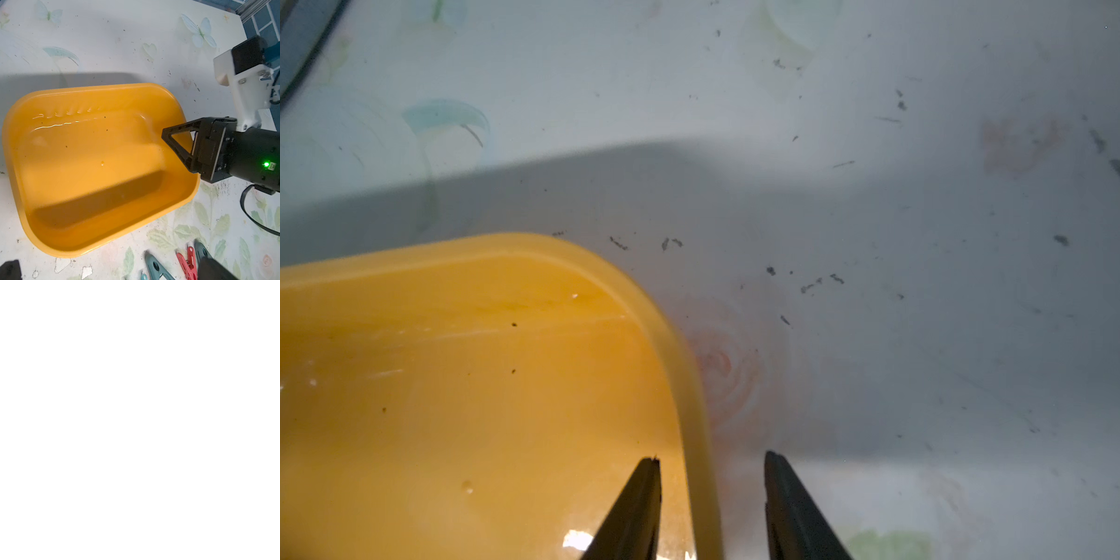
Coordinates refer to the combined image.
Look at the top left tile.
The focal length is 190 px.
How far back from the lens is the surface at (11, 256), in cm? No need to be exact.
around 19 cm
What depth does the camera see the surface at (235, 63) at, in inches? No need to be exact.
around 9 in
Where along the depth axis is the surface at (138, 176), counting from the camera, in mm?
around 308 mm
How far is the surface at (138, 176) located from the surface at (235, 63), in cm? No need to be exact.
around 18 cm
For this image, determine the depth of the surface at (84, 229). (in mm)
around 229 mm
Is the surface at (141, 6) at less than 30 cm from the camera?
no
